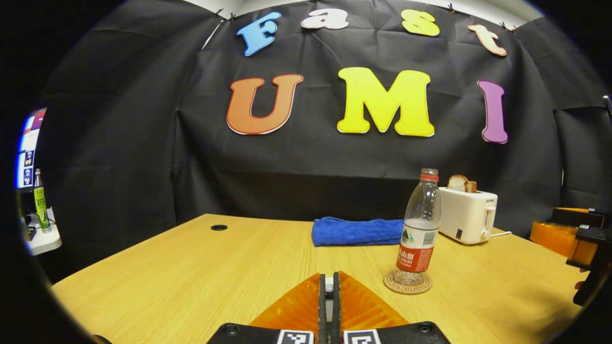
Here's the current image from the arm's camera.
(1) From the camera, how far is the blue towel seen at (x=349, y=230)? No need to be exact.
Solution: Around 50 cm.
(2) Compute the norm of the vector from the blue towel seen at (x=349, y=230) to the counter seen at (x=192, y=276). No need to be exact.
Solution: Close to 39 cm.
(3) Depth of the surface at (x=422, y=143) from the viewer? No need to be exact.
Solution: The camera is 57 cm from the surface at (x=422, y=143).
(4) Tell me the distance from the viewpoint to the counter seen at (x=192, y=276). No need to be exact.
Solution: 26 cm, roughly.
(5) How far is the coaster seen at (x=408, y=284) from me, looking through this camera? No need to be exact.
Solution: Roughly 24 cm.
